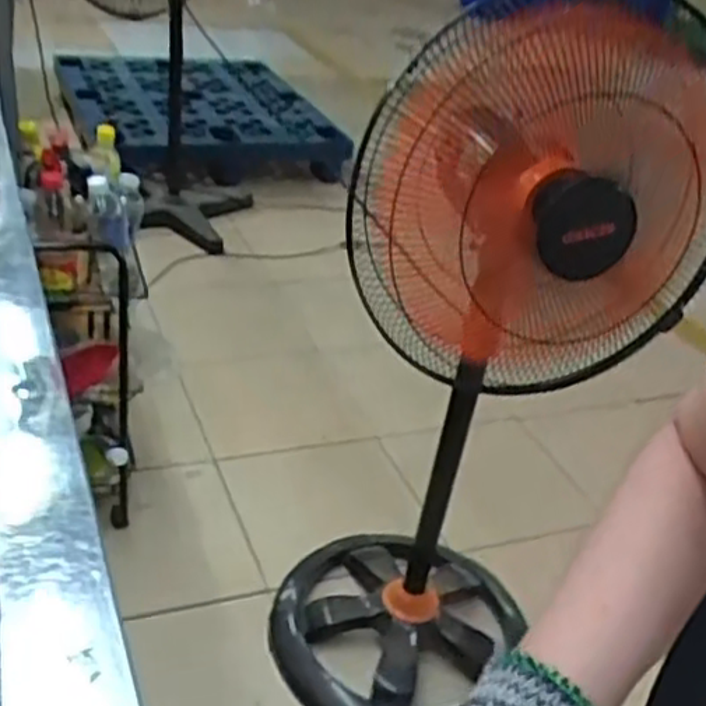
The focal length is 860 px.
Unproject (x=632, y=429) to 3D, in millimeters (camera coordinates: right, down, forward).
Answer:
(641, 177, 1994)

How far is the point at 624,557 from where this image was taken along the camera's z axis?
39.4cm

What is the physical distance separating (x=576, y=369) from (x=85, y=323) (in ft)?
2.617

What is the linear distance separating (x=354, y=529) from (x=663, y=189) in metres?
1.185

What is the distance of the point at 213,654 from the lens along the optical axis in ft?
4.590

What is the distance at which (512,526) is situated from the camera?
1737mm

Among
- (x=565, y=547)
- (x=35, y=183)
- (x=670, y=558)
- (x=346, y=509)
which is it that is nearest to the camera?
(x=670, y=558)

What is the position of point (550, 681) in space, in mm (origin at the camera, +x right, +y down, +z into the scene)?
(80, 134, 349)

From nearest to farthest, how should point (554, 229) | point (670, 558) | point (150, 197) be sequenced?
point (670, 558)
point (554, 229)
point (150, 197)

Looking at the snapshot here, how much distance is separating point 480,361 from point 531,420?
856 millimetres

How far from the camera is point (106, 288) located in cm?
147.6

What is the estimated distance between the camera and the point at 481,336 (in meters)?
1.130

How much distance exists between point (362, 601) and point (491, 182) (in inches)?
33.34

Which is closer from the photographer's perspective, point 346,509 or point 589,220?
point 589,220

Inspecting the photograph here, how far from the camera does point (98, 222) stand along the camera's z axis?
1.444 metres

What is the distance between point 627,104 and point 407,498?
118.2 centimetres

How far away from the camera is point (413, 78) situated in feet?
2.933

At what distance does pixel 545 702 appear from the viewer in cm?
34.2

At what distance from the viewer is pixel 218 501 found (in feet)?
6.095

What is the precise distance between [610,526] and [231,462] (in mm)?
1510

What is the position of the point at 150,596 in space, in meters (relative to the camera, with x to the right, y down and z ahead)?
(-0.422, 0.506, 1.768)

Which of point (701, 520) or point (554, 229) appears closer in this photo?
point (701, 520)

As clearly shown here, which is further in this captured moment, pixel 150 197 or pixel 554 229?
pixel 150 197
